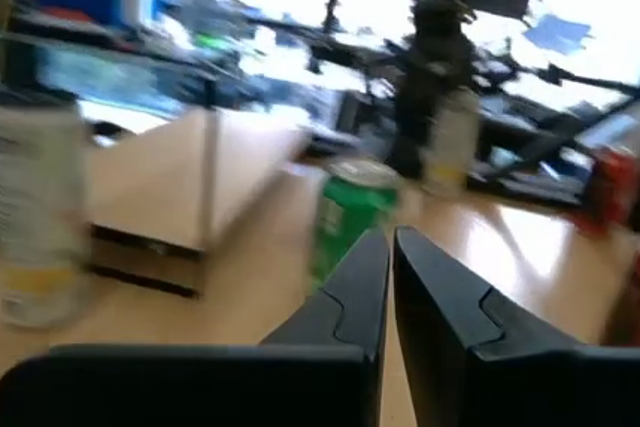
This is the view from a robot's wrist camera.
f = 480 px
The white can @ x=32, y=121, left or right of the fingertips, and how much? Don't use digits.
Nineteen centimetres to the left.
would 50 centimetres of forward travel leave the gripper short of the green can @ x=360, y=190
No.
How much approach distance remains between the fingertips and the white can @ x=32, y=121? Don't use digits.
Seventeen centimetres.
